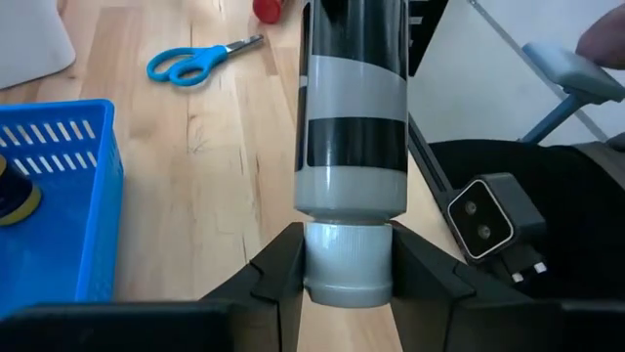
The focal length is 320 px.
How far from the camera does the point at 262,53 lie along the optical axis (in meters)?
0.342

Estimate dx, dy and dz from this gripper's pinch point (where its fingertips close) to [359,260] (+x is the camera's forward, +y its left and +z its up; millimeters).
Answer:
(-28, -1, -2)

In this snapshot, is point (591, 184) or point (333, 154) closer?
point (333, 154)

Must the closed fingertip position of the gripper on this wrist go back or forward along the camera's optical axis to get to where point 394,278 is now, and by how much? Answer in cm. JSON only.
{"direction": "back", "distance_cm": 2.0}

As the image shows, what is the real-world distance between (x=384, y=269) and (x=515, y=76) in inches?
87.62

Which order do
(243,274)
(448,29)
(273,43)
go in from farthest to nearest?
(448,29) → (273,43) → (243,274)

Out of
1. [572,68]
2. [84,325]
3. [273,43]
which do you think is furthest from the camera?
[572,68]

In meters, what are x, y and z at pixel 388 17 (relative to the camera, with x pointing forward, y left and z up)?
(0.086, -0.020, 0.044)

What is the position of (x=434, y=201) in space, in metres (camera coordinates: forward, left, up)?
(0.254, -0.095, -0.018)

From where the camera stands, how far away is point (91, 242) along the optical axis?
0.144 m

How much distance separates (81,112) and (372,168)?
0.198 meters

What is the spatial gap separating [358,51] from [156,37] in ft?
1.081

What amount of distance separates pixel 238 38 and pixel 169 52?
0.256 feet

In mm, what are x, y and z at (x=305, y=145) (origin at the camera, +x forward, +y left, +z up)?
(88, 3, 9)

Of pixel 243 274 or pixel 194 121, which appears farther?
pixel 194 121

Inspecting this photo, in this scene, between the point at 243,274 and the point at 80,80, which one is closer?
the point at 243,274

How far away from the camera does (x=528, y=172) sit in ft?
1.688

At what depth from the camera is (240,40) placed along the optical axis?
350 mm

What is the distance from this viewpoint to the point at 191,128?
0.877ft

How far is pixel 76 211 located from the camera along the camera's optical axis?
0.691ft

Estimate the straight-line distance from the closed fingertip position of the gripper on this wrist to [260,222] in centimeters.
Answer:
12.6

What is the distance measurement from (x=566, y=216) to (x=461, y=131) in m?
1.140

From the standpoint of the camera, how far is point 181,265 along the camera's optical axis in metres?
0.201

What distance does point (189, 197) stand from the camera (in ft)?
0.754

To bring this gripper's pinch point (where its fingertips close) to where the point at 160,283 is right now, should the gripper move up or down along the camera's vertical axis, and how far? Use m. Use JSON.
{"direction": "down", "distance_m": 0.045}

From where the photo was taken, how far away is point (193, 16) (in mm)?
366

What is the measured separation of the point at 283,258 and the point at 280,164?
0.184 meters
